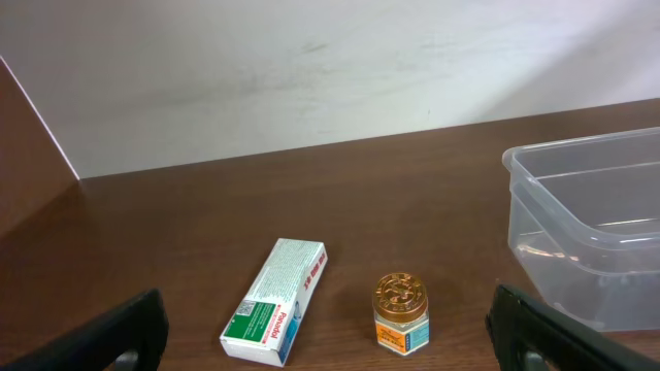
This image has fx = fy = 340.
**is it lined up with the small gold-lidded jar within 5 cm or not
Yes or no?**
no

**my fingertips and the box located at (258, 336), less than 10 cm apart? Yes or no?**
no

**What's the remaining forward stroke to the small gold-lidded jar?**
approximately 11.2 cm

